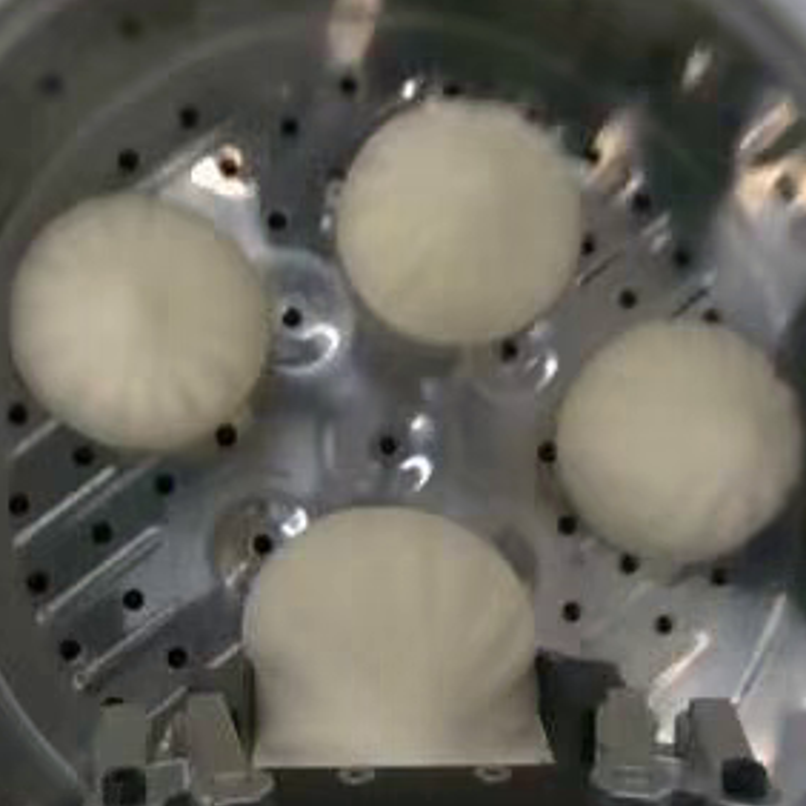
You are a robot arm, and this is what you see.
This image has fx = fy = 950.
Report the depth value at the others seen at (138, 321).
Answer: 10.0 in.
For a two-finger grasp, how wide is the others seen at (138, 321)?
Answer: 2.9 in.
